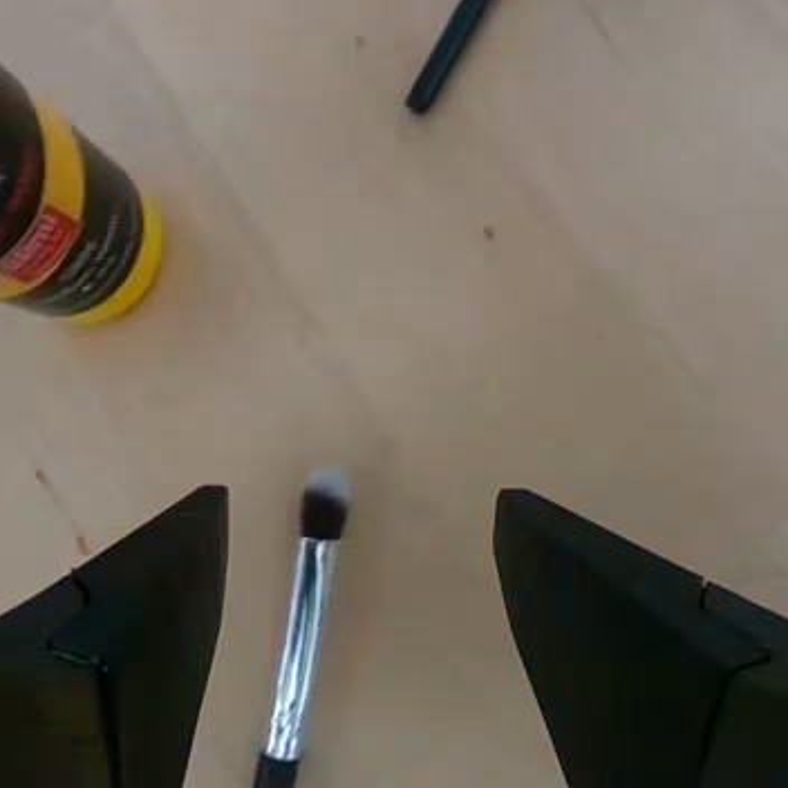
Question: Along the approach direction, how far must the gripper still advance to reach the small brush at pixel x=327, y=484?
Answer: Still 1.1 inches.

